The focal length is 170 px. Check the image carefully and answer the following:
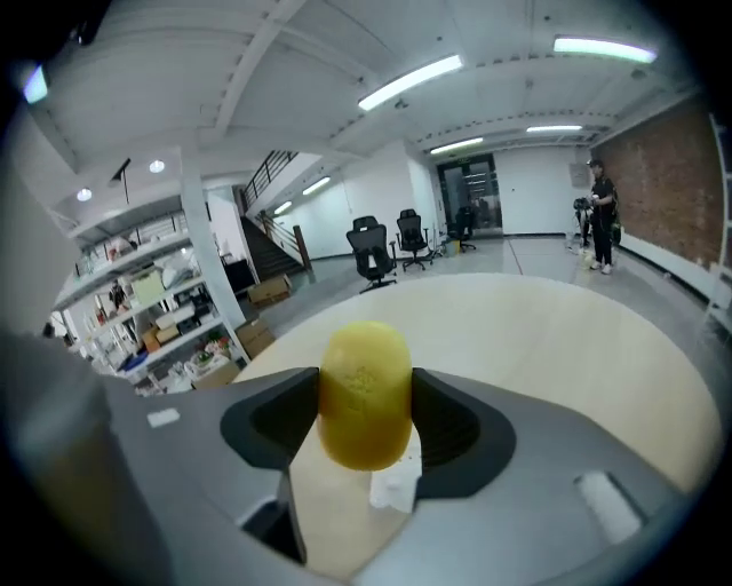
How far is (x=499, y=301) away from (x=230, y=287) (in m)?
2.433

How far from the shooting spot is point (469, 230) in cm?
367.1

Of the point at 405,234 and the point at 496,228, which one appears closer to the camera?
the point at 405,234

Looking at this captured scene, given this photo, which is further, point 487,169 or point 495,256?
point 487,169

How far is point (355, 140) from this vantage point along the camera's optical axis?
2963 mm

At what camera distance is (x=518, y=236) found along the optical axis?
419.2 centimetres

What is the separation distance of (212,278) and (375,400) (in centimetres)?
230.4

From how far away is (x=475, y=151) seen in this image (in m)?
3.758

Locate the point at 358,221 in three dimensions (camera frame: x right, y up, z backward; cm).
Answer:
(-8.8, 84.8, -213.5)

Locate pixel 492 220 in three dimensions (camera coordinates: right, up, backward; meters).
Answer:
(4.067, 2.160, -4.626)

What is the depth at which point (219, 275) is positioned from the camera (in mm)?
1667

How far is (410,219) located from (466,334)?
361.9cm

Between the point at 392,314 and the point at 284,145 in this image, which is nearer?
the point at 392,314

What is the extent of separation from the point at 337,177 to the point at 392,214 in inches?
81.14

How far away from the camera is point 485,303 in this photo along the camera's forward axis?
42.3 cm

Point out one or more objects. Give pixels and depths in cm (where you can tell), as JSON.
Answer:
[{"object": "smooth yellow oval soap bar", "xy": [364, 389], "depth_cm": 8.1}, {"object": "round beige counter", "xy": [550, 333]}]

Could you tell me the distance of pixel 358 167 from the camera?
4065 mm

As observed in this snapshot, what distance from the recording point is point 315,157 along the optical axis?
130.31 inches
